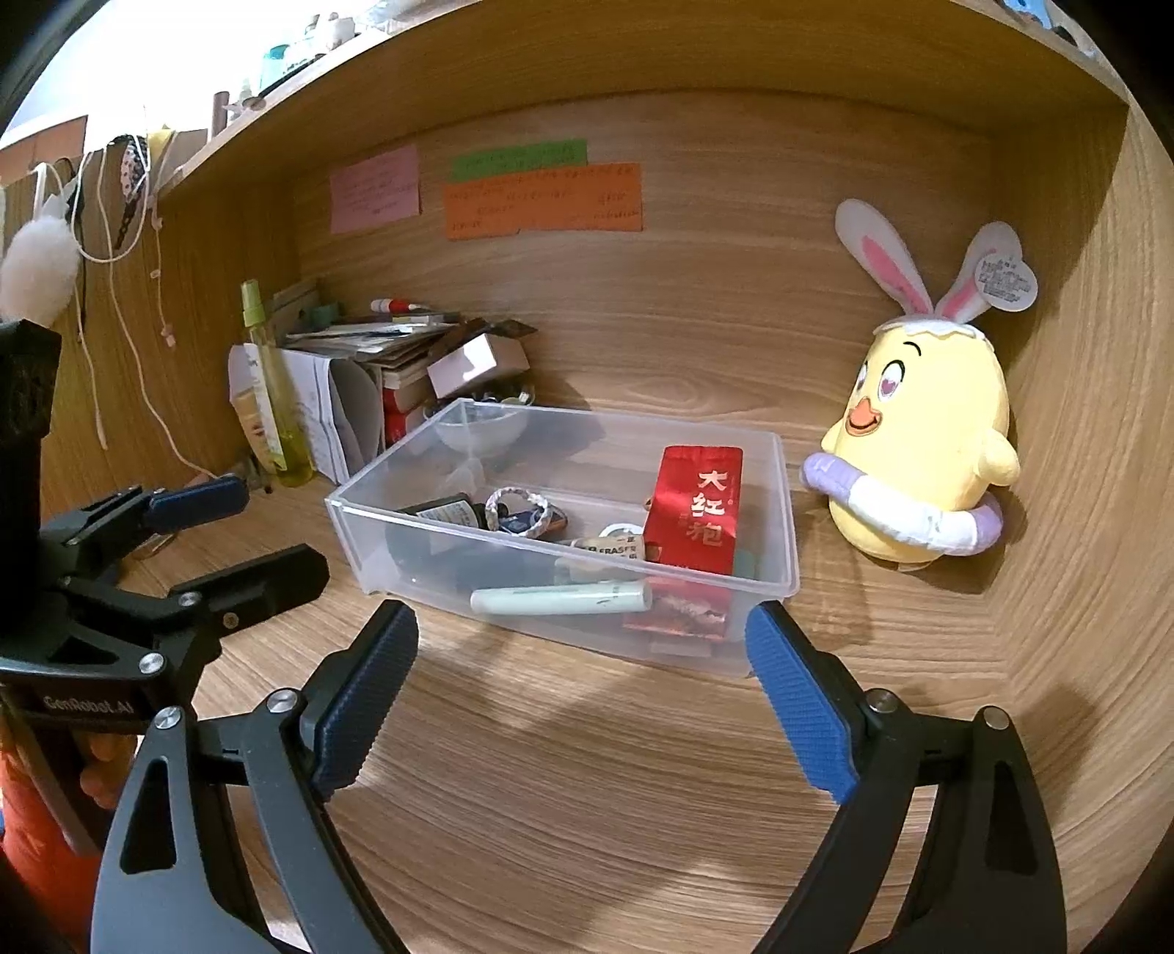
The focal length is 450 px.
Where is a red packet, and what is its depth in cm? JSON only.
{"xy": [690, 525], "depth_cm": 25.9}
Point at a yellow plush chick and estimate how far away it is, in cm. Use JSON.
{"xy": [915, 452], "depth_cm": 21.6}
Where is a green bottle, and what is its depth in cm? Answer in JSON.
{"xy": [271, 382], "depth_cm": 35.8}
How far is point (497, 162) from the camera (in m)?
0.35
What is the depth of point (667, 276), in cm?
36.2
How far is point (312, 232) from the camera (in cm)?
45.2
